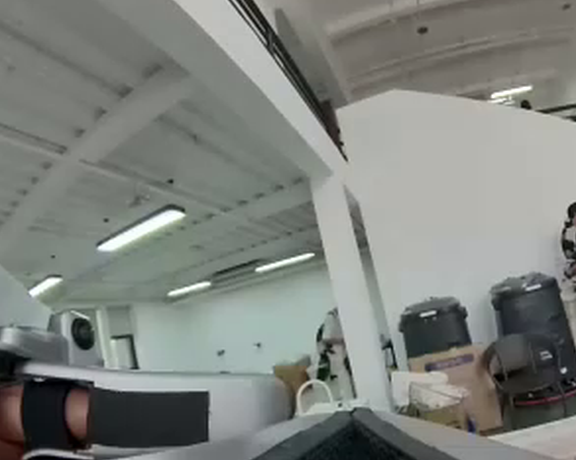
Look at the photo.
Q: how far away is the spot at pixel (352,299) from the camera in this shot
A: 2.199 meters
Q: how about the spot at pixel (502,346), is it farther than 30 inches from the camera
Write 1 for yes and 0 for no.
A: 1
